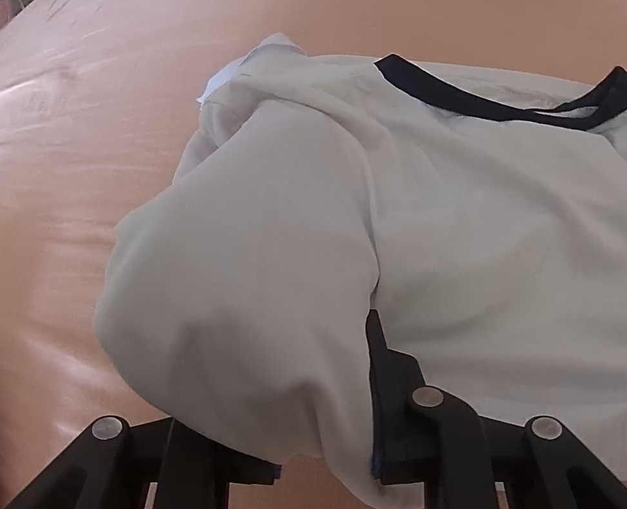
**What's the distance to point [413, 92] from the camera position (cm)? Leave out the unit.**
18.1

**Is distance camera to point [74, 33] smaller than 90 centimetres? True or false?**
True.

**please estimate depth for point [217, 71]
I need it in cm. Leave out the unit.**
29.5

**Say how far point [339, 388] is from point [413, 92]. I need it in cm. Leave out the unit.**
15.8

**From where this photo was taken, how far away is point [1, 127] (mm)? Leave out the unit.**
353

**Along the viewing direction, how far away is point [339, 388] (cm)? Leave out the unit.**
7.3

